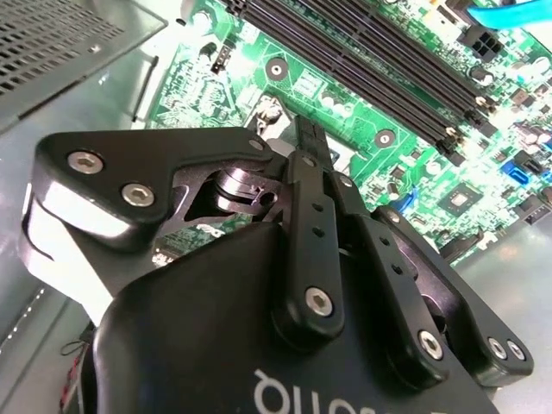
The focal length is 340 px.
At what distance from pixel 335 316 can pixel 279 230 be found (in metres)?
0.032

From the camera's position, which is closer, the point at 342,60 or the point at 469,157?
the point at 342,60

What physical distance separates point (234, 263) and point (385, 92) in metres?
0.145

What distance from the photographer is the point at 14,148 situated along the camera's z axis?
0.080 meters

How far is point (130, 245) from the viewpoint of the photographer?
7.4 cm

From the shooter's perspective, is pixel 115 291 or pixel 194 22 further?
pixel 194 22

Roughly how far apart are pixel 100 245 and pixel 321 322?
4.9 cm

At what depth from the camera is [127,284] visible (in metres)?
0.070

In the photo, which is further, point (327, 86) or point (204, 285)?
point (327, 86)

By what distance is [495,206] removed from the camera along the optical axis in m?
0.232

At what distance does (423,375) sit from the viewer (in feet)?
0.226

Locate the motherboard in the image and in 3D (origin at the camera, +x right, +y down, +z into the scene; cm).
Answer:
[361, 94], at (4.7, -6.0, 18.3)

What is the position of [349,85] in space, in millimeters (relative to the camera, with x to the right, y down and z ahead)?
(40, -64, 181)

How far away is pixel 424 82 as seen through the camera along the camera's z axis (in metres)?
0.179

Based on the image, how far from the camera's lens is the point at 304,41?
168 mm

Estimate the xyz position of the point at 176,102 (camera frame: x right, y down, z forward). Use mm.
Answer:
(-56, -59, 194)

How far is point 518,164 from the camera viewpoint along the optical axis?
0.674 feet

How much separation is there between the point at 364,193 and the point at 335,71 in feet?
0.281
